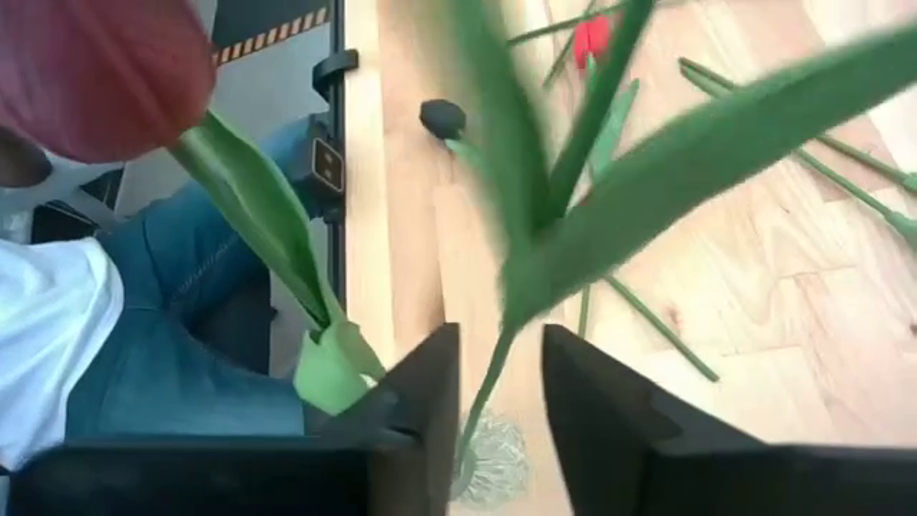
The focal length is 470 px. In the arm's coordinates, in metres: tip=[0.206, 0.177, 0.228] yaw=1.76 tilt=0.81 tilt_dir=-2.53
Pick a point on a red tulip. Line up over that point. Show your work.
Red tulip: pixel (593, 30)
Where the gripper would land: (615, 402)
Error right in the image ~ 0.018 m, after correcting for the viewing angle (in raw pixels, the point is left of the landing spot)
Error up in the image ~ 0.301 m
Image right, in the arm's axes = (cos(yaw), sin(yaw)) = (cos(1.76), sin(1.76)) = (-0.188, 0.982)
Image up, in the arm's axes = (-sin(yaw), cos(yaw)) = (-0.982, -0.188)
Move = error right * image right + error up * image up = 0.018 * (-0.188, 0.982) + 0.301 * (-0.982, -0.188) = (-0.299, -0.039) m
Target = tip + move = (0.206, 0.177) + (-0.299, -0.039) = (-0.093, 0.138) m
Length of the move = sqrt((-0.299)**2 + (-0.039)**2) = 0.302 m
Lined up already (within 0.02 m)? 0.302 >= 0.02, so no
